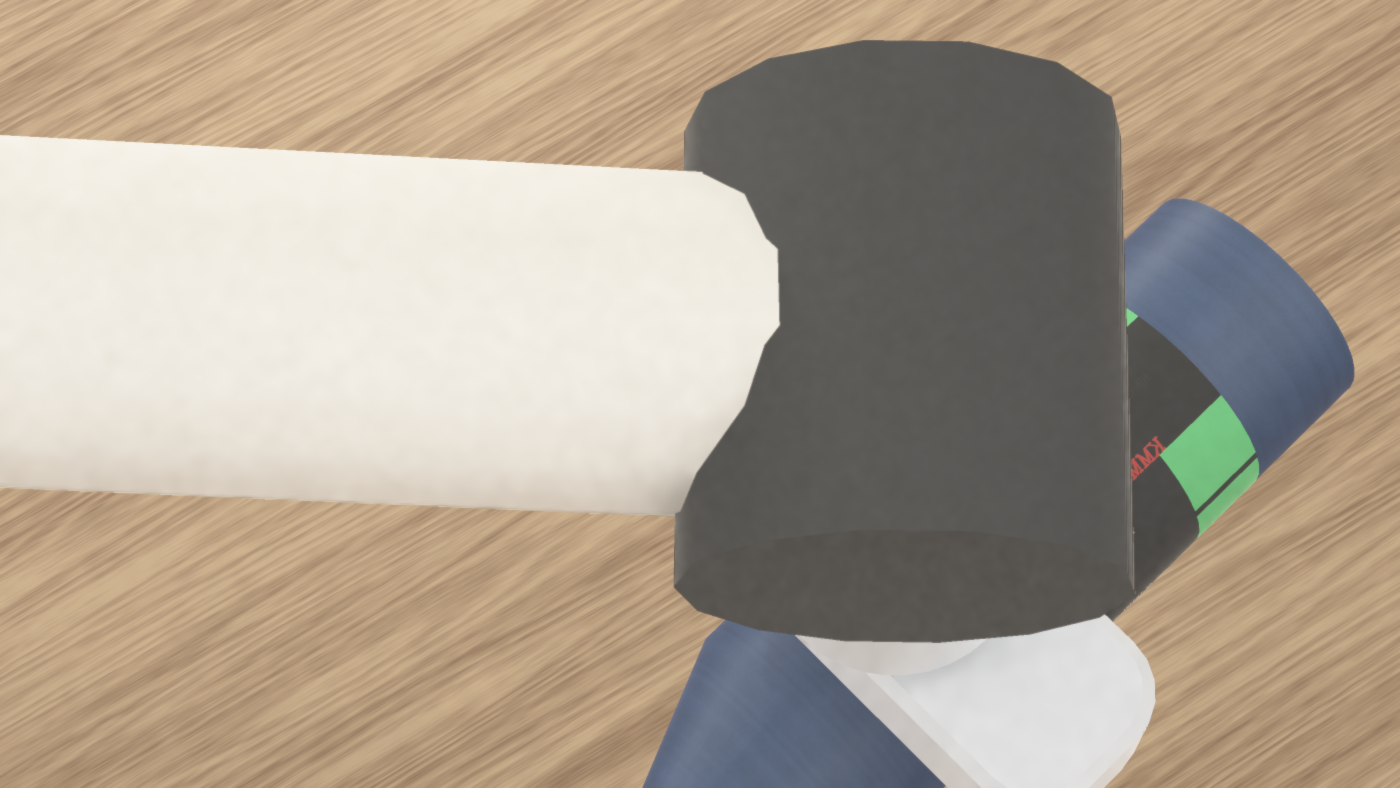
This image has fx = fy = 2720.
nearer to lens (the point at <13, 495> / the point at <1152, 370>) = point at <1152, 370>
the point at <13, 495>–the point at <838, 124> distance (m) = 0.71
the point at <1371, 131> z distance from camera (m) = 1.18
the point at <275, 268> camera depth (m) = 0.49
